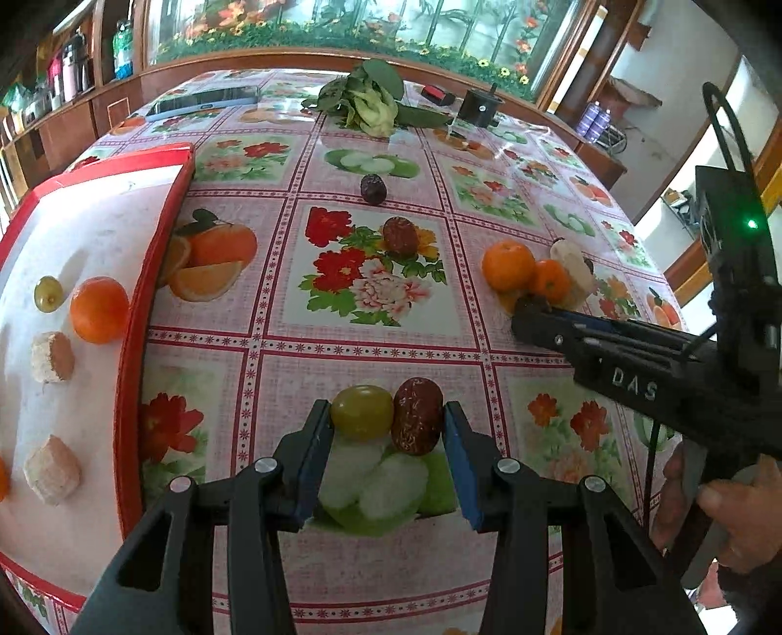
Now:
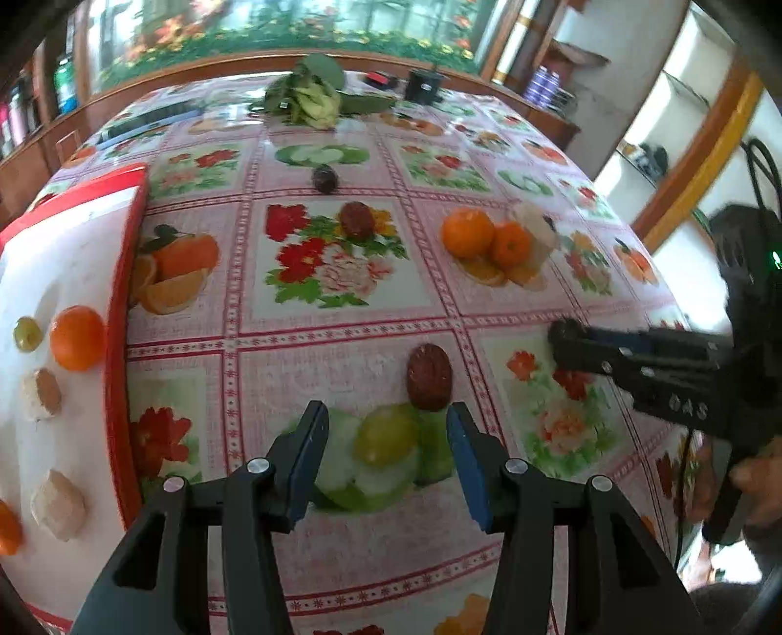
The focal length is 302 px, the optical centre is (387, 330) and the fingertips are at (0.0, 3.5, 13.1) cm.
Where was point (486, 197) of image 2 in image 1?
[529, 230]
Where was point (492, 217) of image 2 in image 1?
[534, 252]
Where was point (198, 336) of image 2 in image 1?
[223, 330]
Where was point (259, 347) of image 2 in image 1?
[284, 351]
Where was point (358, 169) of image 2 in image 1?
[406, 184]
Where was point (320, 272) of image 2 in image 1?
[357, 285]
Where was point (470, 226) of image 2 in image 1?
[512, 259]
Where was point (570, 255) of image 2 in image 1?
[605, 300]
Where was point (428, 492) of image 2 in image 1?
[430, 523]
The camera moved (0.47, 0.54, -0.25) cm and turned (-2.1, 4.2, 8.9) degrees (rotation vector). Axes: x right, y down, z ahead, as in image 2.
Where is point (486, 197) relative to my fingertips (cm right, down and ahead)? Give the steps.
Same point in image 1: (529, 230)
Lens distortion: too large to triangulate
Depth by eye ≈ 25.7 cm
Right of the camera ≈ 9.4 cm
Down from the camera ≈ -12.7 cm
From the fingertips = (right, down, depth) − fingertips = (9.4, -12.7, 25.7) − (0.0, 3.5, 13.1) = (9.4, -16.2, 12.6) cm
Between the fingers? no
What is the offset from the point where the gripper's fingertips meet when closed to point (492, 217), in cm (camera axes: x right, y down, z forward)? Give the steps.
Same point in image 1: (534, 252)
Lens distortion: too large to triangulate
Depth by eye ≈ 24.1 cm
Right of the camera ≈ 9.2 cm
Down from the camera ≈ -10.0 cm
From the fingertips = (right, down, depth) − fingertips = (9.2, -10.0, 24.1) − (0.0, 3.5, 13.1) = (9.2, -13.5, 11.0) cm
Between the fingers? no
